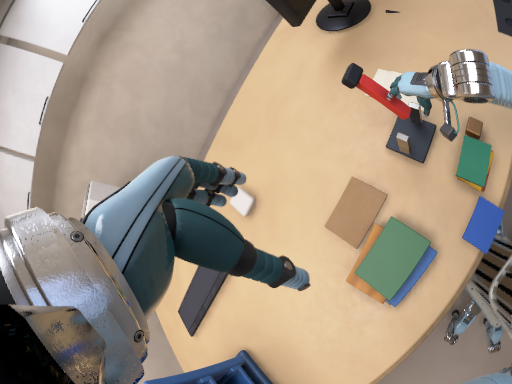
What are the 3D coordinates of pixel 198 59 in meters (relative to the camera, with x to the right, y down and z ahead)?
(-0.705, -1.624, 2.192)

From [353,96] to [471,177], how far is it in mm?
481

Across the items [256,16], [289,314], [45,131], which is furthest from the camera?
[256,16]

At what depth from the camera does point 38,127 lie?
43.35 inches

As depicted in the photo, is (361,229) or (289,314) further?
(289,314)

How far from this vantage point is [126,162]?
7.376ft

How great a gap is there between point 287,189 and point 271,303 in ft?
1.406

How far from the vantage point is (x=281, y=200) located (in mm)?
785

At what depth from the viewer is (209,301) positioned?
2.995ft

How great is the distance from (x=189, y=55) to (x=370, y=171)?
8.130 ft

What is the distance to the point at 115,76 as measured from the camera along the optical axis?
5.660 ft

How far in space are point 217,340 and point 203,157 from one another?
2.250 meters

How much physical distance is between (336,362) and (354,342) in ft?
0.320

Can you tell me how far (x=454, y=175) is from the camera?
1.250 ft

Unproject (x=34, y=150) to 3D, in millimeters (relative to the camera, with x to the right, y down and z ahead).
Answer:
(-2007, -376, 1144)

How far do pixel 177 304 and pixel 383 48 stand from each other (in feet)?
5.563

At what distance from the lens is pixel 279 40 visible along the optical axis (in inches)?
40.41

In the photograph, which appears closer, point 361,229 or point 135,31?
point 361,229

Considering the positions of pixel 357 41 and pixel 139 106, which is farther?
pixel 139 106

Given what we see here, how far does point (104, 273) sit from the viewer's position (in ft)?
0.129

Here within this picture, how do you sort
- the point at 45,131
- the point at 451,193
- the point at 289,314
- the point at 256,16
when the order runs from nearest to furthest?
1. the point at 451,193
2. the point at 289,314
3. the point at 45,131
4. the point at 256,16

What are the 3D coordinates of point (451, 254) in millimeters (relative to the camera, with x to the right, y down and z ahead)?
(495, 158, 360)

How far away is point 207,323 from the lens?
36.22 inches
